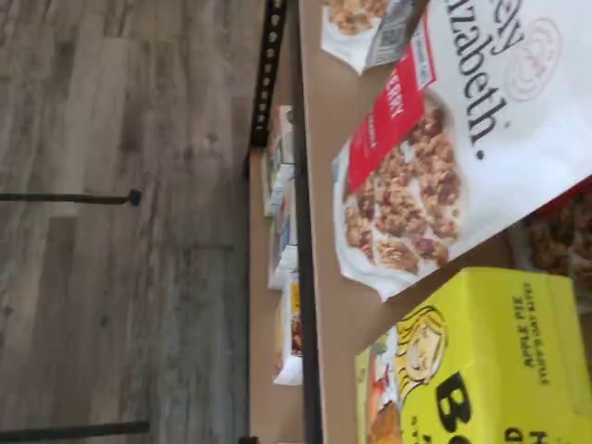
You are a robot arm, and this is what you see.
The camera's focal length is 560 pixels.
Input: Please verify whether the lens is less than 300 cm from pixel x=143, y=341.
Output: yes
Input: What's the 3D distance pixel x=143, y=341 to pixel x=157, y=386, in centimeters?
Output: Somewhere around 8.9 cm.
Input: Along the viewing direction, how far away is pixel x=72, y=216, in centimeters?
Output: Somewhere near 116.0 cm.
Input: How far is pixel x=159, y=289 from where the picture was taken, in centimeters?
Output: About 111.0 cm from the camera.
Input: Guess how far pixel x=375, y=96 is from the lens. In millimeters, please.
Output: Its depth is about 468 mm.
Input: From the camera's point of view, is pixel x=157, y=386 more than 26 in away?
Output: yes
